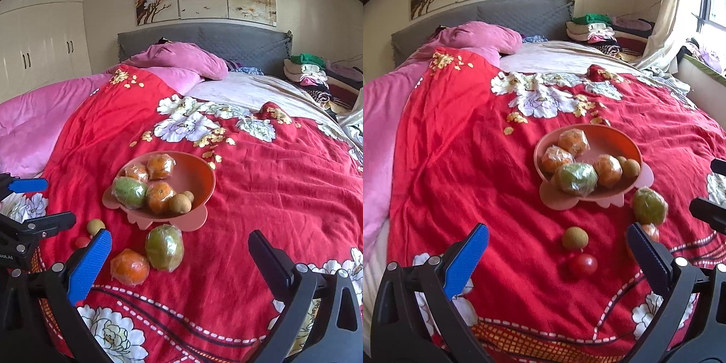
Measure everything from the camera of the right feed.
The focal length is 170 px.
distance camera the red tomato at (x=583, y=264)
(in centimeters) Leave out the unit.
14.8
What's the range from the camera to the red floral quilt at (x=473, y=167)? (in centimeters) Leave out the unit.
23.5
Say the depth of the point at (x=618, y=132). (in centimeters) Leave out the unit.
25.2
